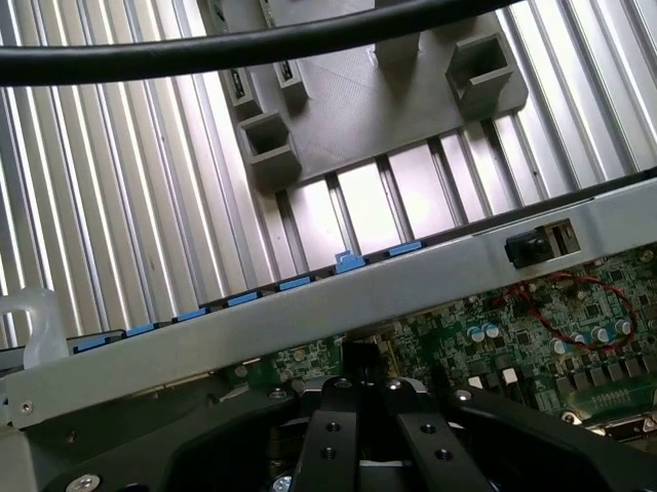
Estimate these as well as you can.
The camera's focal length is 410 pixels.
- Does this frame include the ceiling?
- no
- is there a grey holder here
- yes
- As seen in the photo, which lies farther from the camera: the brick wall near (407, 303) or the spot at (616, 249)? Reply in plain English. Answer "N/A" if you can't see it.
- N/A
